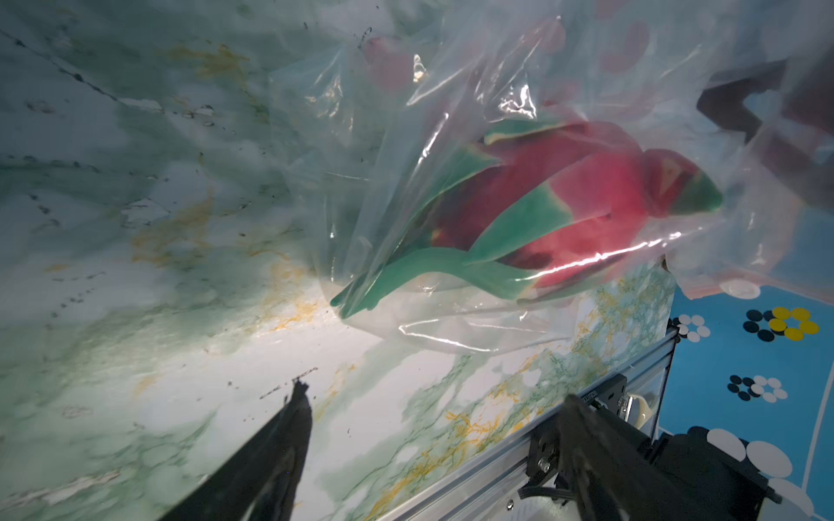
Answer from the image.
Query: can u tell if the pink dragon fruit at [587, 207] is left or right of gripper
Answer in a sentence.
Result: Relative to the end effector, the pink dragon fruit at [587, 207] falls on the right.
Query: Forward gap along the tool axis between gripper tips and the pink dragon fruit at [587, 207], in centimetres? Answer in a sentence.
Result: Measured along the approach axis, the fingertips are short of the pink dragon fruit at [587, 207] by 5.4 centimetres.
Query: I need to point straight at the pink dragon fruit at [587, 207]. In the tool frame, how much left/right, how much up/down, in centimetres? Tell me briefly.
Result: You'd move 6.6 centimetres right and 4.6 centimetres up.
